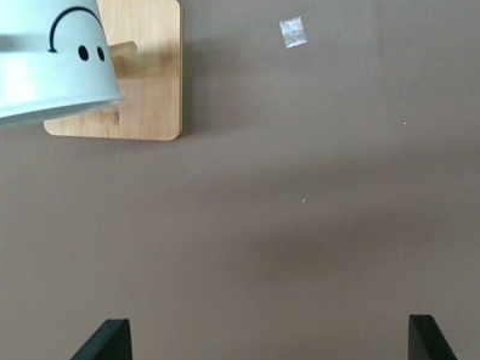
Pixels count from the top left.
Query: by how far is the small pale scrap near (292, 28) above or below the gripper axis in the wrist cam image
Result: 6.5 in up.
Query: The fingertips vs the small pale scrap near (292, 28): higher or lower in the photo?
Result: Lower.
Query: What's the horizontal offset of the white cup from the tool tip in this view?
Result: 5.4 in left.
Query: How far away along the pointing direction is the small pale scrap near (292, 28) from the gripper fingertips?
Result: 14.9 in.
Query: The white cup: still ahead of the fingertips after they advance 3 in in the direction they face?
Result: Yes.
